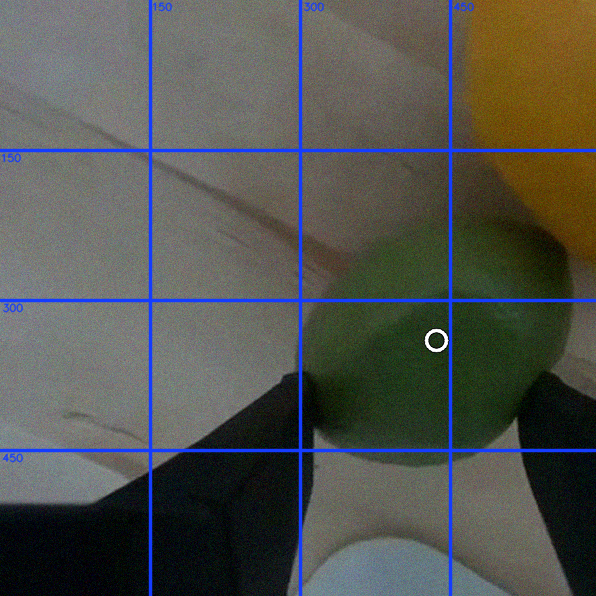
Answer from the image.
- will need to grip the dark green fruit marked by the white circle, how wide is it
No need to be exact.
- Around 4 centimeters across.
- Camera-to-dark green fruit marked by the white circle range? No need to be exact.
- Approximately 9 centimeters.
